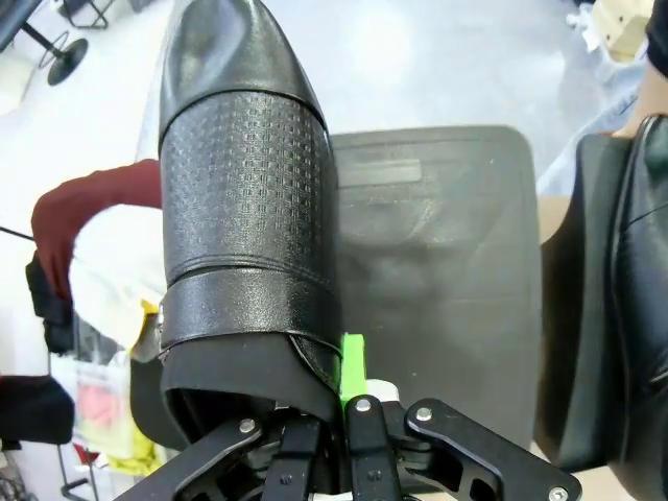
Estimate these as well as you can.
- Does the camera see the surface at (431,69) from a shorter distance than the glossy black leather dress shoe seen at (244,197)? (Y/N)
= N
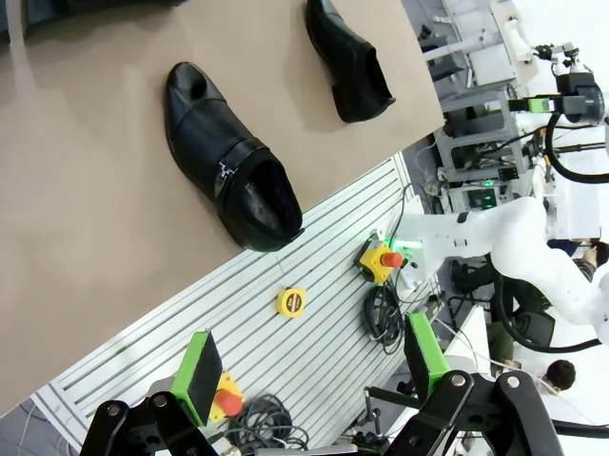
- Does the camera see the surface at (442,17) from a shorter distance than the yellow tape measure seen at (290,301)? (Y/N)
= N
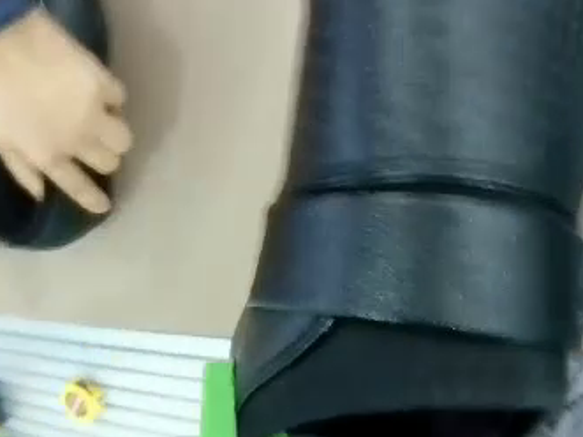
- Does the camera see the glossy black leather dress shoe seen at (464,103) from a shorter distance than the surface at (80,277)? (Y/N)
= Y
